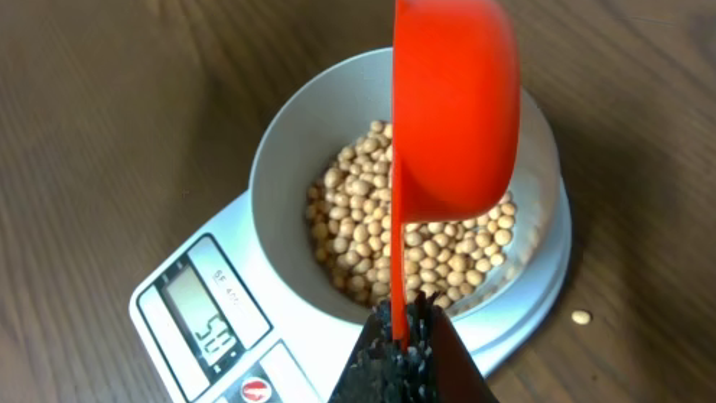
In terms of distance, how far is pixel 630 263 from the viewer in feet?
0.732

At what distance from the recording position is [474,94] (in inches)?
3.74

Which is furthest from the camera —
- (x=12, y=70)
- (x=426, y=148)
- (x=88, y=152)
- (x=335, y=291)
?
(x=12, y=70)

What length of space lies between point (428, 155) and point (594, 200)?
180mm

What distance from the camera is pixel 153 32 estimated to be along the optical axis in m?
0.367

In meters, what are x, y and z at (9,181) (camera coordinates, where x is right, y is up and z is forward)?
(-0.240, 0.014, 0.340)

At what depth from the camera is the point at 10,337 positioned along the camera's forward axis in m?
0.291

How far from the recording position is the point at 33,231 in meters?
0.318

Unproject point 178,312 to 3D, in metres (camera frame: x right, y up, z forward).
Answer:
(-0.092, -0.057, 0.252)

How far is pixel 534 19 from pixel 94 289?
31.9cm

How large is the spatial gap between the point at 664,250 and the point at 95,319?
311 millimetres

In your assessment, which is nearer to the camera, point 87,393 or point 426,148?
point 426,148

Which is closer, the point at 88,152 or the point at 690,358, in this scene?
the point at 690,358

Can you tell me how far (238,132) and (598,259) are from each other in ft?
0.746

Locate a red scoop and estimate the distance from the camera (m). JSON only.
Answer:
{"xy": [458, 83], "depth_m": 0.095}

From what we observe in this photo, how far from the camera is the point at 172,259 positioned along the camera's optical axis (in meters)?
0.264

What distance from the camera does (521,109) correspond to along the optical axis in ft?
0.575

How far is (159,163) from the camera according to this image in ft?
1.035
